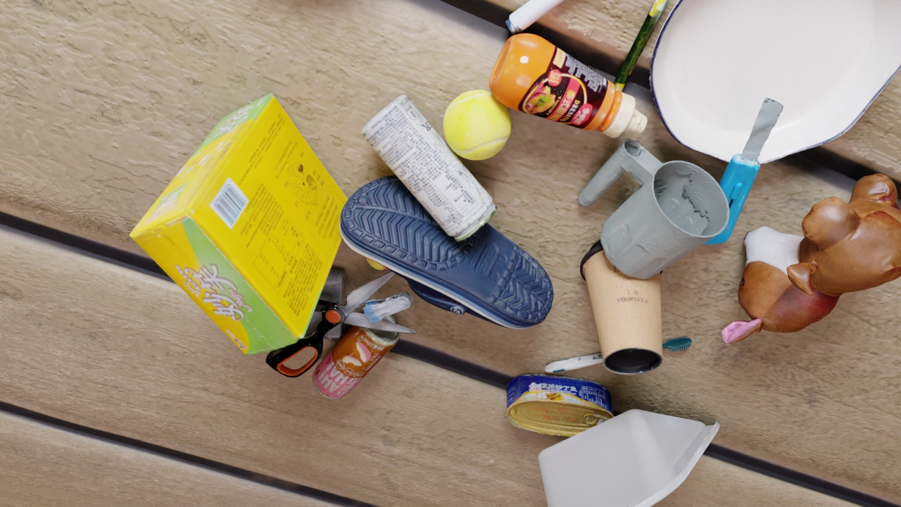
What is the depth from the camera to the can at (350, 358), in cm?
84.9
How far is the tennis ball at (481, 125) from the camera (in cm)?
61.6
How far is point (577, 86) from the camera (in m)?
0.554
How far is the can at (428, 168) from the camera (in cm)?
63.6
